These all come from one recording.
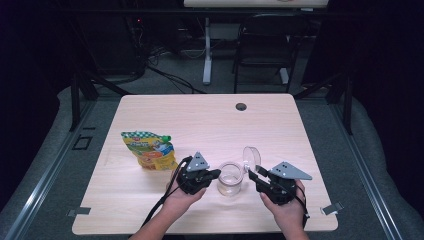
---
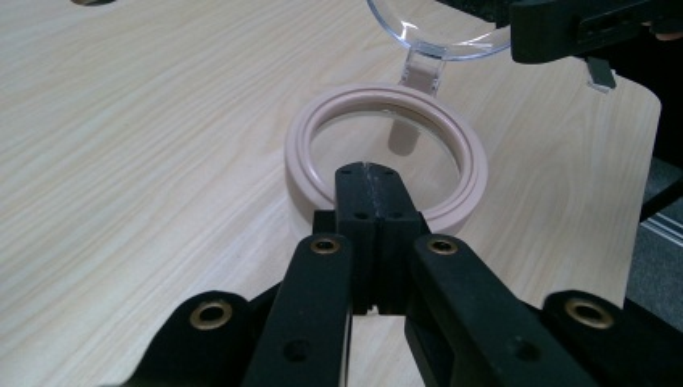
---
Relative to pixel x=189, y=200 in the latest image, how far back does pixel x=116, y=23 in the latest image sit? 10.3 cm.
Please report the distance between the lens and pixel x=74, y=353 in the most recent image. 16.8 cm.
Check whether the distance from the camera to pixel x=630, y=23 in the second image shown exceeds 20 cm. Nope.
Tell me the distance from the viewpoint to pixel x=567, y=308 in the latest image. 5.9 cm.
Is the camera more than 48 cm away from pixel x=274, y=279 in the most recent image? Nope.
